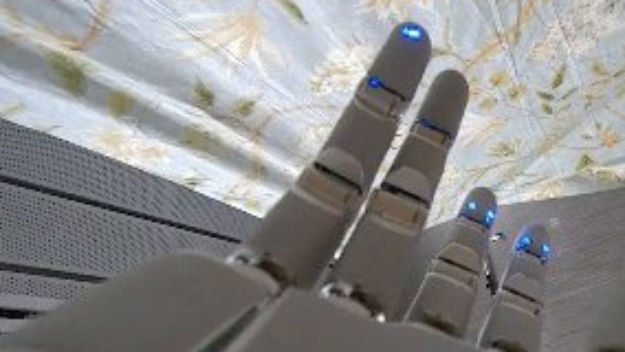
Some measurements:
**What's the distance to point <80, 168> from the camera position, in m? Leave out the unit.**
1.566

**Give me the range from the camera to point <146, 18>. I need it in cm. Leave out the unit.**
54.7

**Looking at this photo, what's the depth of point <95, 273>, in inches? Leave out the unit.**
58.5

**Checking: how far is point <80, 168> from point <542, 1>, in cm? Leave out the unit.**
134.9

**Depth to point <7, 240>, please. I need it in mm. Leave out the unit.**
1387

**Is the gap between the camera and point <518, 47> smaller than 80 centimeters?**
yes

